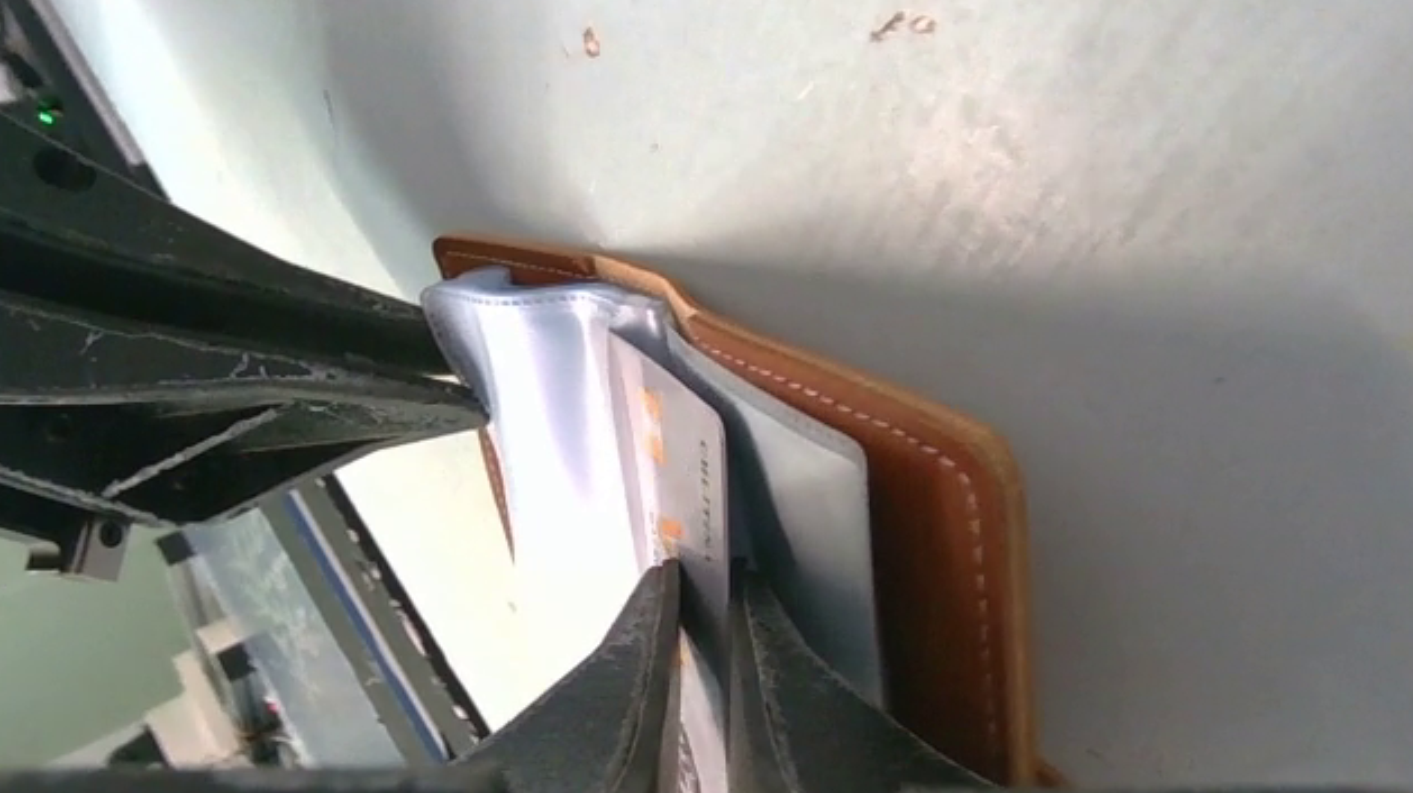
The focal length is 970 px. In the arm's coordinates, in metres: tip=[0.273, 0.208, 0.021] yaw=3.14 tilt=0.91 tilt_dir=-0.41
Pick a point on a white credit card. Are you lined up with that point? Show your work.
White credit card: at (670, 421)
Spot straight below the gripper: (767, 553)
Offset right in the image ~ -0.011 m
Offset up in the image ~ 0.023 m
Image right, in the arm's axes = (cos(yaw), sin(yaw)) = (cos(3.14), sin(3.14)) = (-1.000, 0.002)
Image up, in the arm's axes = (-sin(yaw), cos(yaw)) = (-0.002, -1.000)
Move = offset right * image right + offset up * image up = -0.011 * (-1.000, 0.002) + 0.023 * (-0.002, -1.000) = (0.011, -0.023) m
Goal = tip + move = (0.273, 0.208) + (0.011, -0.023) = (0.284, 0.185) m
Length of the move = sqrt(0.011**2 + (-0.023)**2) = 0.025 m
Lined up (within 0.02 m)? 0.025 >= 0.02, so no
